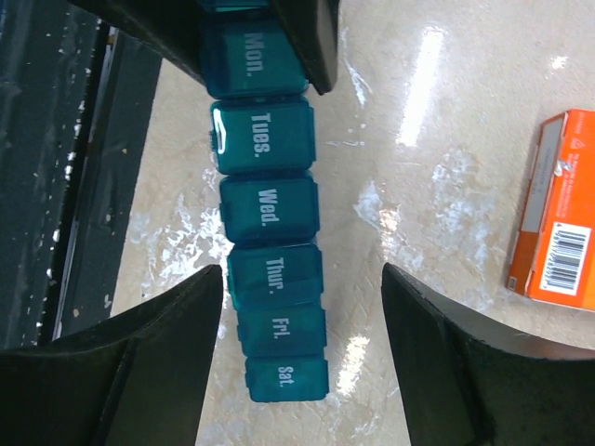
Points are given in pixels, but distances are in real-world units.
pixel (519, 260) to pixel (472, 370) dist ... 15.6 cm.
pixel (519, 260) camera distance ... 19.9 cm.
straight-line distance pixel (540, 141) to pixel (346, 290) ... 13.7 cm.
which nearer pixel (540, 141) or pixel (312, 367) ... Pixel (312, 367).
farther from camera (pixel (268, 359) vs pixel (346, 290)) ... Pixel (346, 290).
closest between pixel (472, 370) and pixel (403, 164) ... Pixel (472, 370).
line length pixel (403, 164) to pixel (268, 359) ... 12.9 cm.
